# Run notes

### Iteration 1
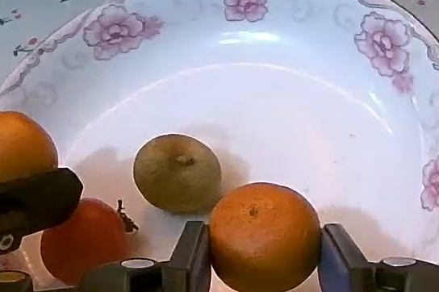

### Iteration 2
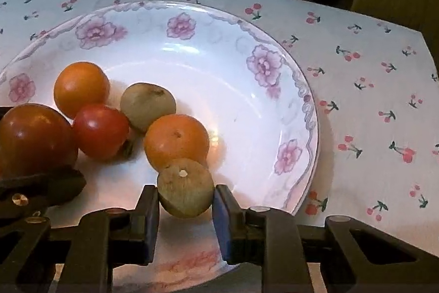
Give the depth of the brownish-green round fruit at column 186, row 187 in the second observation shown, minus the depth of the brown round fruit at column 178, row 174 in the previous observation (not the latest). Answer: -2.1 in
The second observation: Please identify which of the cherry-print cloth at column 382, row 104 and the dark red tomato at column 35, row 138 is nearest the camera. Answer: the dark red tomato
